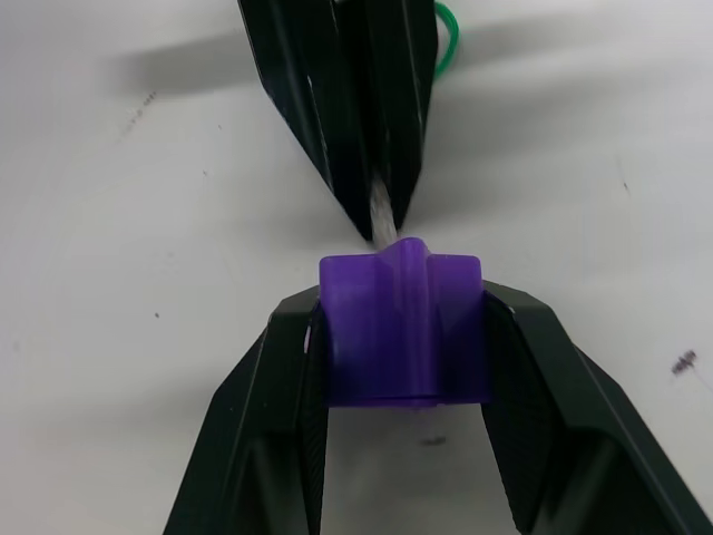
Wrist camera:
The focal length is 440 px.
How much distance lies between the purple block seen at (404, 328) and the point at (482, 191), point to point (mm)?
52mm
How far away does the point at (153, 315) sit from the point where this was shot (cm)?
10.4cm
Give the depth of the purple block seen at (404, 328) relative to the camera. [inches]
3.0in
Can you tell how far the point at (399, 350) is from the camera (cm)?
7.6cm
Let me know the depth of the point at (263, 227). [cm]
10.9cm
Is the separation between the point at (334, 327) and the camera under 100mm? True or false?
True
